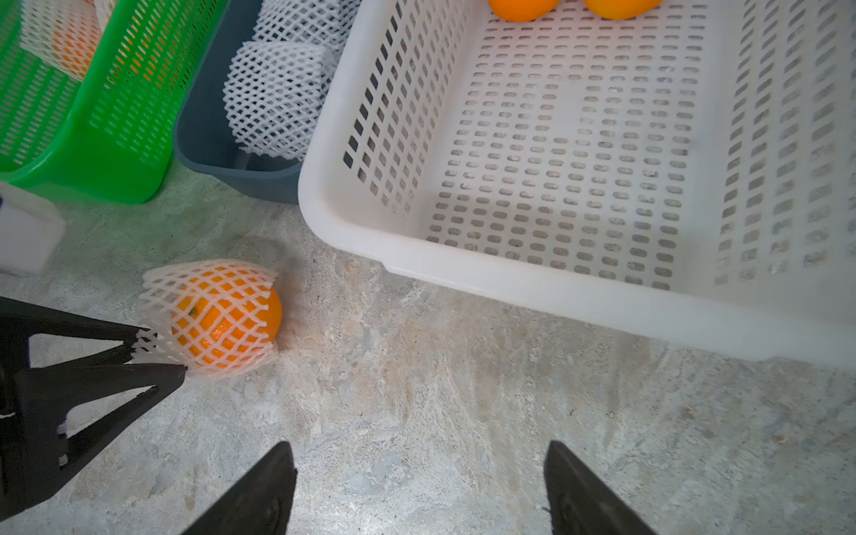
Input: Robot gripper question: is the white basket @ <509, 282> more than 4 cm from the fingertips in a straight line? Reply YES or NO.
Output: YES.
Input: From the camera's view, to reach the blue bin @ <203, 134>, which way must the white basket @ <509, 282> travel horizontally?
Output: left
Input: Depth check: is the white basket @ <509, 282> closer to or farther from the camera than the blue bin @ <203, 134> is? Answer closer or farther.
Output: closer
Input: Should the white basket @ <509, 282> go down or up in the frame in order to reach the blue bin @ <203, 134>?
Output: up
